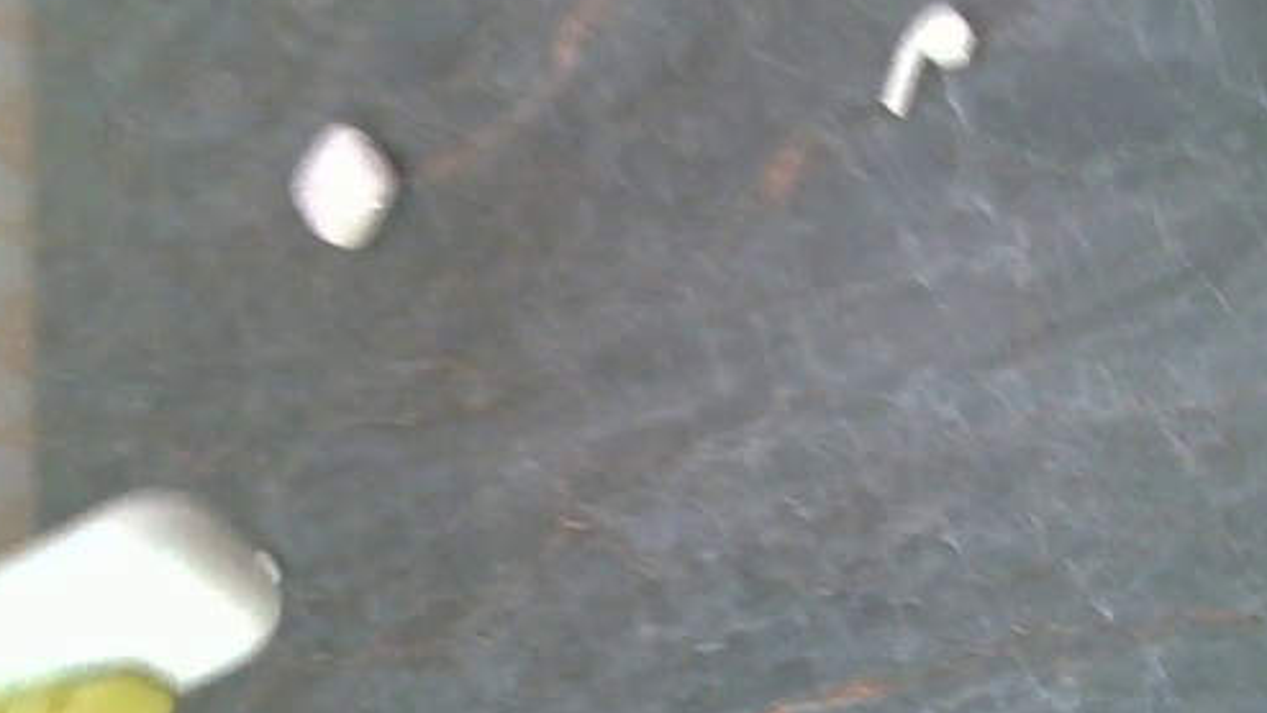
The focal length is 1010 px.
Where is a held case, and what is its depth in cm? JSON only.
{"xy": [109, 586], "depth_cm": 19.1}
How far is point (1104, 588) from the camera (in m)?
0.273
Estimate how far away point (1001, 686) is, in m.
0.288
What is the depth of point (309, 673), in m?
0.464
